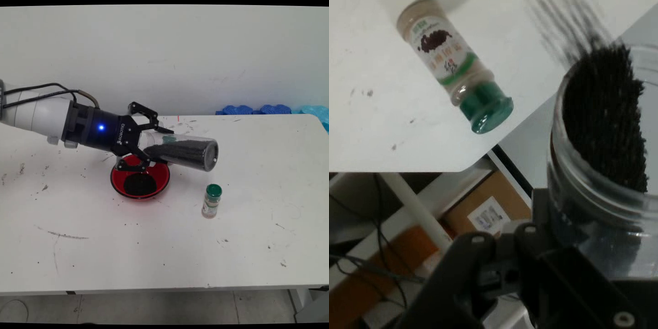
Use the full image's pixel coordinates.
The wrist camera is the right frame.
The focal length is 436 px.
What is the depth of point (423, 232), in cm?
118.3
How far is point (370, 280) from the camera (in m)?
1.209
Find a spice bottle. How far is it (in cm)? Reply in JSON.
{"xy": [455, 70], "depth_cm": 31.5}
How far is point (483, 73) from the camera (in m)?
0.319
